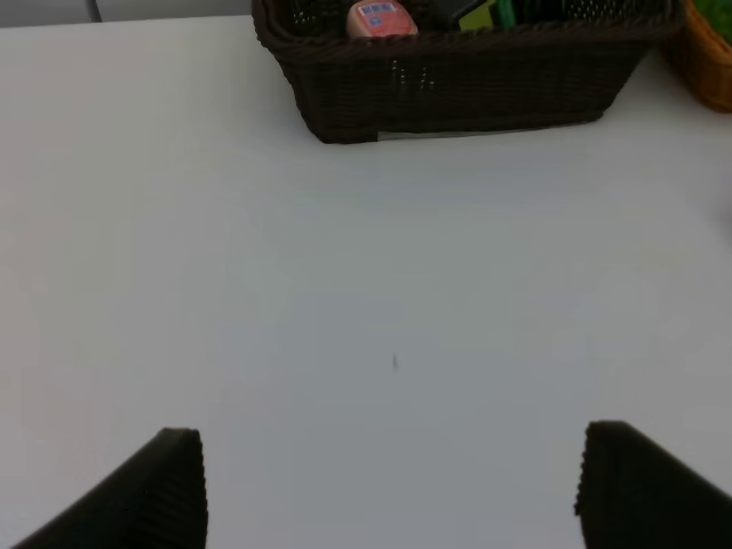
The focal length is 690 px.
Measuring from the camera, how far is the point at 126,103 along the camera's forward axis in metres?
0.574

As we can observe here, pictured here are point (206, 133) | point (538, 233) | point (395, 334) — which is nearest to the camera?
point (395, 334)

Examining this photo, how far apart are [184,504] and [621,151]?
512mm

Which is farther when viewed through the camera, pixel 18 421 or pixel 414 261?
pixel 414 261

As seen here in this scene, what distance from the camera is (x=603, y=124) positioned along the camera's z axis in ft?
1.848

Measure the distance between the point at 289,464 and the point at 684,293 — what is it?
11.04 inches

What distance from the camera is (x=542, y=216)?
0.505m

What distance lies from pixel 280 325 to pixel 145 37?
332 mm

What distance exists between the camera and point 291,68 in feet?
1.584

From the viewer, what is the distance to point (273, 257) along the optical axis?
1.580 ft

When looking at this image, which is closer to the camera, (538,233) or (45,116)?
(538,233)

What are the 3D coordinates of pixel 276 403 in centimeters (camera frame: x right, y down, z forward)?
(-5.3, 7.9, 41.6)

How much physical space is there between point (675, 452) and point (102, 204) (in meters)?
0.412

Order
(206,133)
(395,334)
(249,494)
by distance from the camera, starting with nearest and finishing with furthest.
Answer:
(249,494) → (395,334) → (206,133)

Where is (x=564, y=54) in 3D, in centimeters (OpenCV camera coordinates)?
(14.0, -15.2, 49.1)

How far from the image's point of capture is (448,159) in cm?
54.0

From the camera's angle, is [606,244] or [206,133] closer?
[606,244]

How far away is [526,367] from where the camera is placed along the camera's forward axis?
1.414 ft

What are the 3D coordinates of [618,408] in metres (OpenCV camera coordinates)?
(0.150, 0.081, 0.415)

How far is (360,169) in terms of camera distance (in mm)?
532

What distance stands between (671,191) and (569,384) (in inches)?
7.50

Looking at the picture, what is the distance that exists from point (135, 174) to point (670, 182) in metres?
0.402

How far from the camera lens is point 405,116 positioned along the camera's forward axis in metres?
0.531
